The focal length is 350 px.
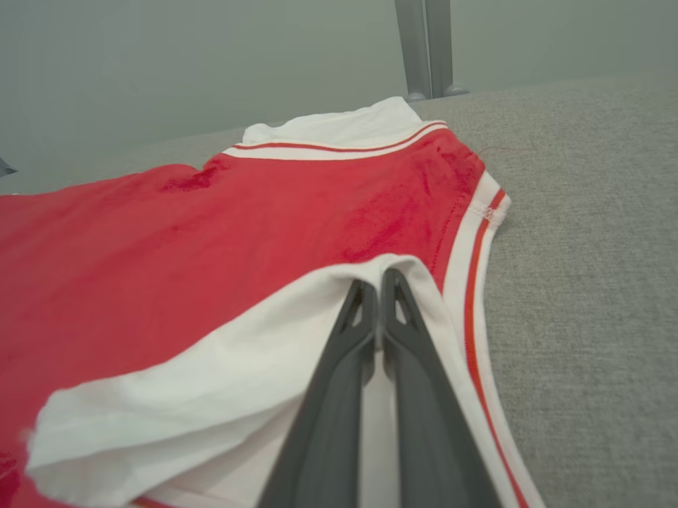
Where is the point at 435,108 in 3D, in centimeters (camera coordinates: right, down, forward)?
(7.7, -11.6, 26.9)

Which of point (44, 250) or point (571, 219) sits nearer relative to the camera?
point (571, 219)

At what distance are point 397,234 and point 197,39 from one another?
1.897ft

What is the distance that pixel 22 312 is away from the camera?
20.6 cm

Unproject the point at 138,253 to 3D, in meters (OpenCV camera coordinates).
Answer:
(-0.116, 0.000, 0.210)

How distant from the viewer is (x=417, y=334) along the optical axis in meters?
0.078

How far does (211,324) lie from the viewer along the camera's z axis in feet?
0.527

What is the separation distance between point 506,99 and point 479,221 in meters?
0.155

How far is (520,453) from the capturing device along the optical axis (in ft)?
0.331

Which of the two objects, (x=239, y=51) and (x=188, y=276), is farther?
(x=239, y=51)

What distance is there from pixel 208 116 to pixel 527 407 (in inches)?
27.70

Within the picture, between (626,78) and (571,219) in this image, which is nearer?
(571,219)

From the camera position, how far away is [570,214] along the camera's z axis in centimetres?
15.2

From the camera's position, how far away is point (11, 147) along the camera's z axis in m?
0.821

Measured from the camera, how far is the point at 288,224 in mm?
189

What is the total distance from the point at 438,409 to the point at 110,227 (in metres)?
0.249

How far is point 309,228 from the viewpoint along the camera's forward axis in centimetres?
18.1
